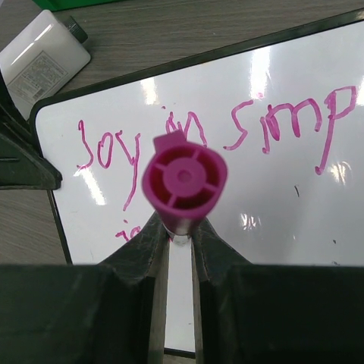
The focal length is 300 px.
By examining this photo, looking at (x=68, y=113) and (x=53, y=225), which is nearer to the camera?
(x=68, y=113)

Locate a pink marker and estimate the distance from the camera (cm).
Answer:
(185, 178), 6.0 cm

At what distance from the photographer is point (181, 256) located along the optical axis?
0.209 metres

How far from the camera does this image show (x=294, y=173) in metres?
0.163

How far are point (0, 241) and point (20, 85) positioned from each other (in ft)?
0.686

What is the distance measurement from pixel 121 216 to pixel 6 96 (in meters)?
0.145

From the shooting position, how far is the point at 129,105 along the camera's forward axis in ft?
0.628

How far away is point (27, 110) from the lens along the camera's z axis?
43.5 cm

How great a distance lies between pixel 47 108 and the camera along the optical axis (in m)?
0.220

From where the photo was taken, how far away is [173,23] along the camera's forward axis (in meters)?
0.391

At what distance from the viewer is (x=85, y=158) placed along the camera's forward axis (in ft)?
0.712

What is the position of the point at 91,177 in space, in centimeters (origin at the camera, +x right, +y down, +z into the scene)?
(-6.7, -0.3, 21.9)

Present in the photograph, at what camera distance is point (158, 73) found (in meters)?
0.179

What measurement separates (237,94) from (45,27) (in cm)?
33.3

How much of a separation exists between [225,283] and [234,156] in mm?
138

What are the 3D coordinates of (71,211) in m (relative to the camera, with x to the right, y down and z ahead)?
(-0.088, 0.023, 0.236)

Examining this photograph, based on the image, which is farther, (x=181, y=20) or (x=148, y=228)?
(x=181, y=20)

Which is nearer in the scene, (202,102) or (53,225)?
(202,102)
